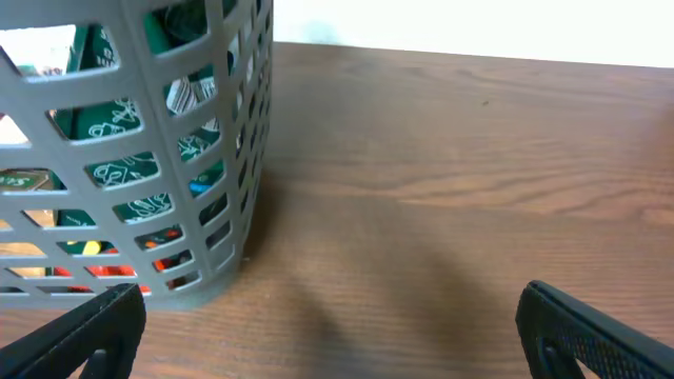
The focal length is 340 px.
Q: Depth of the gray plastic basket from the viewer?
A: about 174 millimeters
